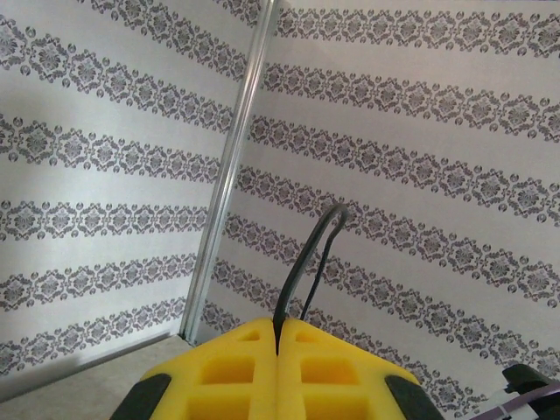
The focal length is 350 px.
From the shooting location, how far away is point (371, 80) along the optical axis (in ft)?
2.436

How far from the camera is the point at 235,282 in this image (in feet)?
3.085

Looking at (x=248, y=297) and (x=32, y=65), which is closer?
(x=32, y=65)

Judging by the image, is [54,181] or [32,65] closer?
[32,65]

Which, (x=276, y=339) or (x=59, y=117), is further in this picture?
(x=59, y=117)

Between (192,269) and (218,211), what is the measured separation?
0.186 m

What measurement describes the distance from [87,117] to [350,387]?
2.226 ft

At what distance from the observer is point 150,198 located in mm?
776

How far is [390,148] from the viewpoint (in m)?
0.720

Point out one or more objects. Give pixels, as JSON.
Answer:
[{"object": "black wire", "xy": [302, 257]}]

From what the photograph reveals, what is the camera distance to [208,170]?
2.947ft

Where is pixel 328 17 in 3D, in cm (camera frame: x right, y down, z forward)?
(12.7, -45.6, 79.8)

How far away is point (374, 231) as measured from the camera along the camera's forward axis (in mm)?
740

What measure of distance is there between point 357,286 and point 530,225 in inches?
13.47

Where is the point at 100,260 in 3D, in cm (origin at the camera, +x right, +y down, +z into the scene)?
(-36.7, 10.0, 72.2)

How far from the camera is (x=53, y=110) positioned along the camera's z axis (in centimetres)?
56.2

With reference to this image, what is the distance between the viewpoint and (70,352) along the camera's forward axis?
72.9 cm

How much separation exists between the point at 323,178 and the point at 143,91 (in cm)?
42.6
